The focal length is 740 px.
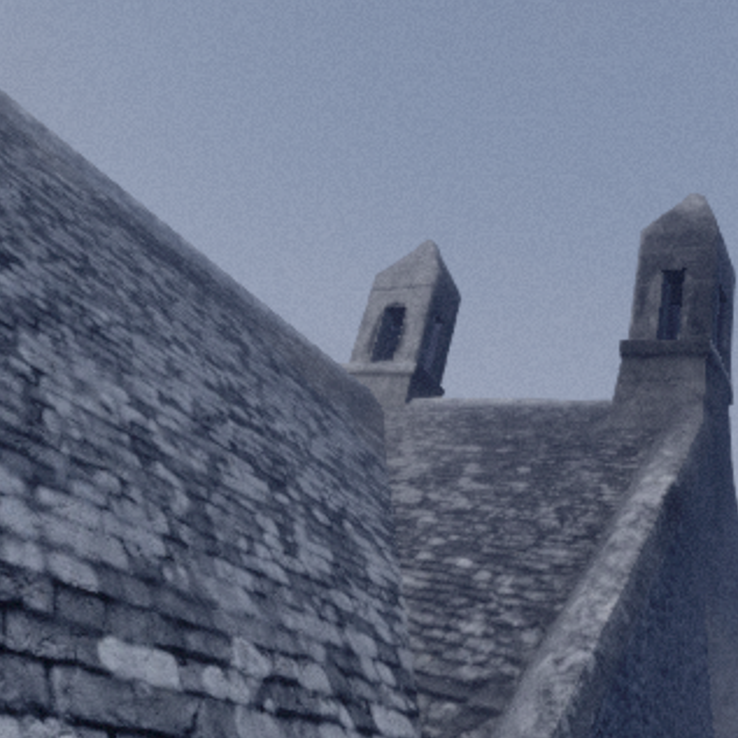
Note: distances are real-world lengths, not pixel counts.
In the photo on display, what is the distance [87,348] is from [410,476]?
608cm

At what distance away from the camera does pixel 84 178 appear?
9.62m

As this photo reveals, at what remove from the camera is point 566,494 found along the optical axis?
948cm

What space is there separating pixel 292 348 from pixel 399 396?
129 inches

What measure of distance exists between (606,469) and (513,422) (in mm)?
2602

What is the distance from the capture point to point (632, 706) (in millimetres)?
6856

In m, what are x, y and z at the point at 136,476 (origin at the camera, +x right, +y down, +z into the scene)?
(-1.57, 0.71, 5.11)

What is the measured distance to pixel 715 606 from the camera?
10.7 meters

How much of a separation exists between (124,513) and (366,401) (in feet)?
30.8

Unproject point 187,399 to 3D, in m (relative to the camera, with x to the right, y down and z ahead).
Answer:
(-1.64, 0.26, 6.80)

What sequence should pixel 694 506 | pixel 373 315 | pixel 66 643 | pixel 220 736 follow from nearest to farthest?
pixel 66 643
pixel 220 736
pixel 694 506
pixel 373 315

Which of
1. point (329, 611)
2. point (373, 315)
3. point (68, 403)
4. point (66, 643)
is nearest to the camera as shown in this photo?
point (66, 643)

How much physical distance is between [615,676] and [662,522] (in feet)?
7.63

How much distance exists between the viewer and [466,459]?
11174 mm

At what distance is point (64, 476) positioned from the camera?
4.43 m

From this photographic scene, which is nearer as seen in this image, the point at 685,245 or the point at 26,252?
the point at 26,252

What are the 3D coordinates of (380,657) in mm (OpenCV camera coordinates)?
(102, 2358, 6364)

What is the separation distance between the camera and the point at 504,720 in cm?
581

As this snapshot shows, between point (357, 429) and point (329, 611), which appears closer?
point (329, 611)

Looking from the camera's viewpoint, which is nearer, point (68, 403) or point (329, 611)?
point (68, 403)

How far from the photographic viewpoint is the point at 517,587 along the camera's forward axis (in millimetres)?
7690

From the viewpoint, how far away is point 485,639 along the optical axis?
6992mm

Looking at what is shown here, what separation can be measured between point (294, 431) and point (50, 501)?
473cm
